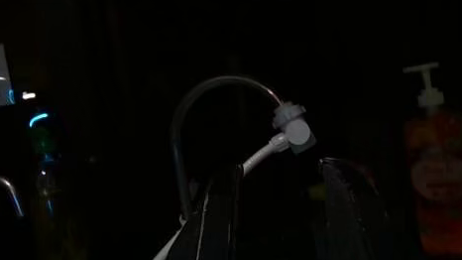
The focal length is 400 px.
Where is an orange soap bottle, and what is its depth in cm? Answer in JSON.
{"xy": [448, 195], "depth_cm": 53.9}
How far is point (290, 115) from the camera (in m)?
0.488
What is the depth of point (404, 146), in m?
0.578
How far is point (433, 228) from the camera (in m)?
0.548
